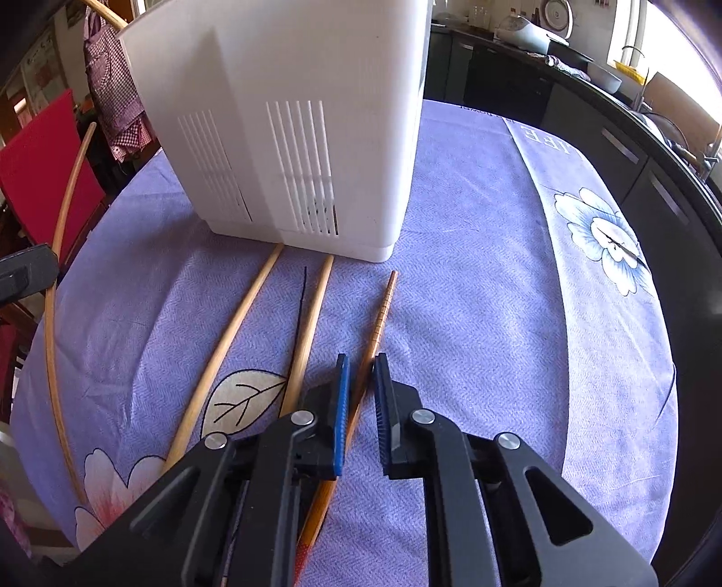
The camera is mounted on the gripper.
Please determine whether the spot at pixel (469, 73) is closer to the camera than the spot at pixel (485, 411).
No

Order the spot at pixel (179, 128) and the spot at pixel (520, 116) by distance to the camera: which is closest?
spot at pixel (179, 128)

Depth estimate for the spot at pixel (342, 393), please. I need it in centimetres. Number only.
9

In three-dimensional space, how far apart are the spot at pixel (179, 128) and the spot at pixel (342, 118)? I need it in centimetres. Number only.
9

Depth estimate for the spot at pixel (342, 118), please. I need it in centimetres. Number only.
8

What depth would a depth sensor at the camera report for the spot at pixel (420, 502)? I need it in centimetres. Number only.
10

Between the spot at pixel (342, 393) and the spot at pixel (469, 73), what's the distance? I need it in centimetres. Number only.
146

